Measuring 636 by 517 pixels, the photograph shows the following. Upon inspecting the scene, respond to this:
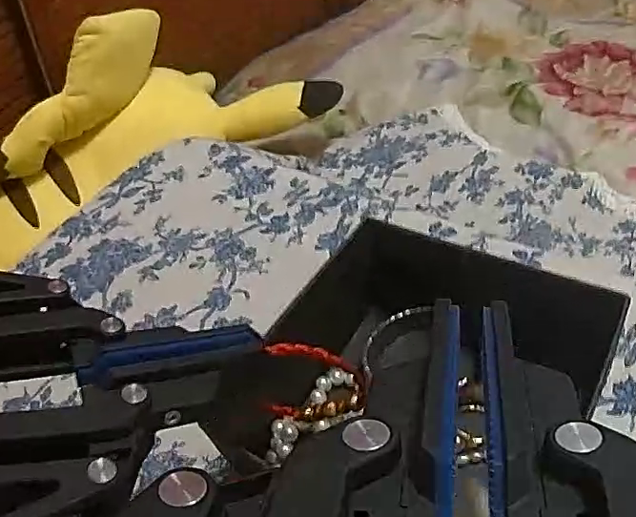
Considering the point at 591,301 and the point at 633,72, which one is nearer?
the point at 591,301

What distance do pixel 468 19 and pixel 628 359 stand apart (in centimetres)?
100.8

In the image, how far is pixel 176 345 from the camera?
0.172 meters

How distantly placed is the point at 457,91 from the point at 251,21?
46.6 cm

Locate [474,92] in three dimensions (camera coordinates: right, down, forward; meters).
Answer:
(0.259, -0.280, 0.938)

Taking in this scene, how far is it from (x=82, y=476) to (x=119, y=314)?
23.5 cm

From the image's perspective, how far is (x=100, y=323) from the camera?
0.573ft

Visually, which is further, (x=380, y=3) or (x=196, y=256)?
(x=380, y=3)

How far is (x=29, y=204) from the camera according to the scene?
61.0 cm

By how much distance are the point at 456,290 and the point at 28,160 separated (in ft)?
1.724

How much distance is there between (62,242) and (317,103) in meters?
0.418

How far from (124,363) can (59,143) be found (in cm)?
57.5

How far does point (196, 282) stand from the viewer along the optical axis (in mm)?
355

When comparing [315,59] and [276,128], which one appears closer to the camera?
[276,128]

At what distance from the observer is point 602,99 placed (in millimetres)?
873

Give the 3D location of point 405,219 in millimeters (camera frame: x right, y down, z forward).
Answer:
(54, -24, 357)

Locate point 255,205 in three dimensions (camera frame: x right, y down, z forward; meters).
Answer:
(-0.043, -0.035, 0.397)

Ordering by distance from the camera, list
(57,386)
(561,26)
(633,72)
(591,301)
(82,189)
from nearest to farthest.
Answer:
(591,301)
(57,386)
(82,189)
(633,72)
(561,26)

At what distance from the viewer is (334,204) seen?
1.246ft

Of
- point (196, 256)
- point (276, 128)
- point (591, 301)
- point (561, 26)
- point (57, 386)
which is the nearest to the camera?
point (591, 301)

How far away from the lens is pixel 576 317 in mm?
232

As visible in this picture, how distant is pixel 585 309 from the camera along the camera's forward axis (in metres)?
0.227

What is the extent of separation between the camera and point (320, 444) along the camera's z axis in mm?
84
